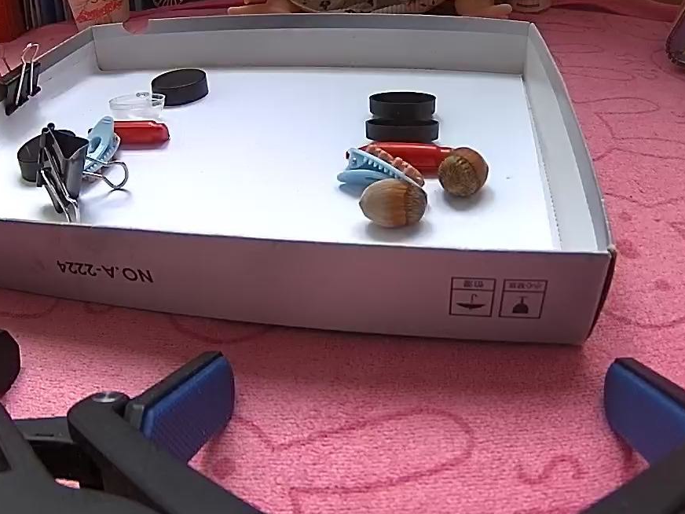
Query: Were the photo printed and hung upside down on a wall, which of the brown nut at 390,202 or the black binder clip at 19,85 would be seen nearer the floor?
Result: the black binder clip
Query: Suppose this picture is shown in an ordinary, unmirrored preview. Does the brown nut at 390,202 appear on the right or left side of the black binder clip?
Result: right
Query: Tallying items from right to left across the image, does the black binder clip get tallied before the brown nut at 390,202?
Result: no
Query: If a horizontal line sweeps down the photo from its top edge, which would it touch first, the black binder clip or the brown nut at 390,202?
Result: the black binder clip
